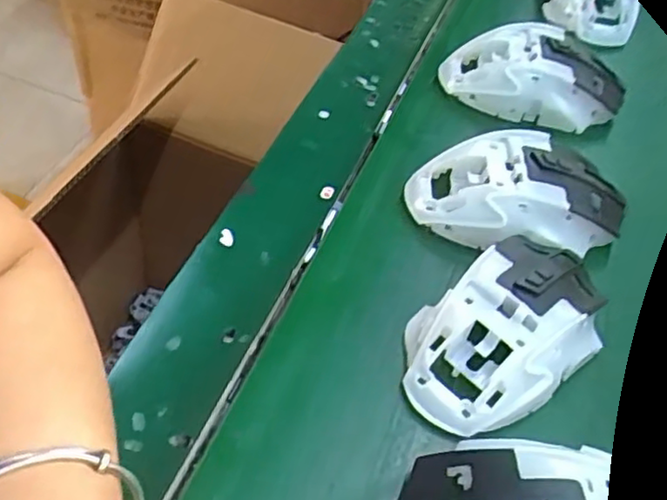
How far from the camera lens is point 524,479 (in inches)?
10.00

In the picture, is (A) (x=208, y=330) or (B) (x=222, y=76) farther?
(B) (x=222, y=76)

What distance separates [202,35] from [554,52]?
0.514 metres

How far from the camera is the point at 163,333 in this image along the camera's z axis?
30.9 centimetres

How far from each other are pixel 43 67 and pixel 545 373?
1410 mm

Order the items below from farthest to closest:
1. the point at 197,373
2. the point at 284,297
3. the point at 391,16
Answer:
the point at 391,16
the point at 284,297
the point at 197,373

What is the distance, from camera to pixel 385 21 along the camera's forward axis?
0.483 metres

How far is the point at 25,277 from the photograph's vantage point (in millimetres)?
263

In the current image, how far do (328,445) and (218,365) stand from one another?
5.9 cm

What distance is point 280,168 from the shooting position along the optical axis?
385 millimetres

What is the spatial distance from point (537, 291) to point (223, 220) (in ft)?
0.520

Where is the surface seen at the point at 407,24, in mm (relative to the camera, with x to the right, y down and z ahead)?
(51, -156, 476)

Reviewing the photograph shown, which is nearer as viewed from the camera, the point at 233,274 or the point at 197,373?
the point at 197,373

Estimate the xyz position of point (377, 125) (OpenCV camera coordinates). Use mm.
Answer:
(26, -75, 414)

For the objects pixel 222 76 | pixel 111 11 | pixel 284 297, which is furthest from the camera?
pixel 111 11

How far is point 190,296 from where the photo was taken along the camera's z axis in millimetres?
325

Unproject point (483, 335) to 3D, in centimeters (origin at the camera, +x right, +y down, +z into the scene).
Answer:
(6.5, 3.7, 30.0)

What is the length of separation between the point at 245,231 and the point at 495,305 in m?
0.131

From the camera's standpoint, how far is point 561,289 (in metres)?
0.310

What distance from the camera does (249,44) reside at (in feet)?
2.692

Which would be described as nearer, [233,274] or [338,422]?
[338,422]

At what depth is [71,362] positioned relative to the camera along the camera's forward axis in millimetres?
244

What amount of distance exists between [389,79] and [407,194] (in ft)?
0.326
